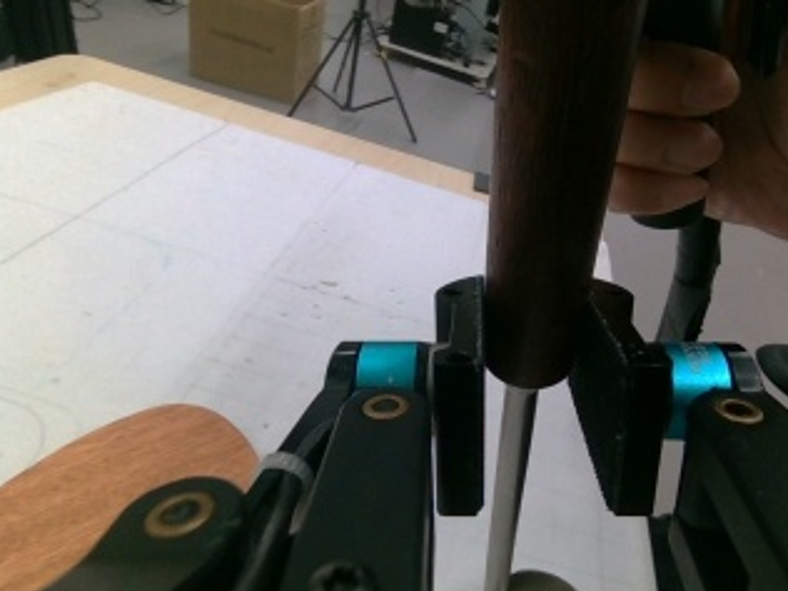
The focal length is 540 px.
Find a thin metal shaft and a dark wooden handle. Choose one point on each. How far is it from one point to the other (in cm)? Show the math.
Thin metal shaft: pixel (517, 410), depth ≈ 10.7 cm
Dark wooden handle: pixel (567, 41), depth ≈ 6.8 cm
Offset in the image plane ≈ 5.5 cm
Depth offset = 10.7 - 6.8 = 3.9 cm
Straight-line distance = sqrt(offset in the image plane^2 + depth offset^2) = sqrt(5.5^2 + 3.9^2) = 6.7 cm
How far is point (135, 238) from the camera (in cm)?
34.0
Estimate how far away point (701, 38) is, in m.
0.15
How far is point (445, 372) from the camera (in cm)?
7.7
